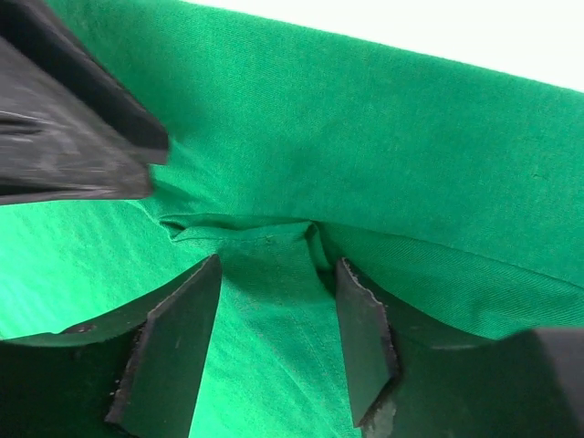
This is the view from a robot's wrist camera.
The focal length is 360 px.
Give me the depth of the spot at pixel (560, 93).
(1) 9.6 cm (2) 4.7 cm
(1)
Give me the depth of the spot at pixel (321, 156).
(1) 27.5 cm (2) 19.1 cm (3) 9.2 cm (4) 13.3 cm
(4)
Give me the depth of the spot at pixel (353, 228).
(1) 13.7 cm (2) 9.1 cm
(1)
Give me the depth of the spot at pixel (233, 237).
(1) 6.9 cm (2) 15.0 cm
(2)
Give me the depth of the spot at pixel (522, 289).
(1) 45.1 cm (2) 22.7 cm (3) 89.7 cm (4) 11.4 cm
(4)
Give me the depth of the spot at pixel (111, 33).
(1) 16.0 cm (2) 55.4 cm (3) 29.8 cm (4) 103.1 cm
(1)
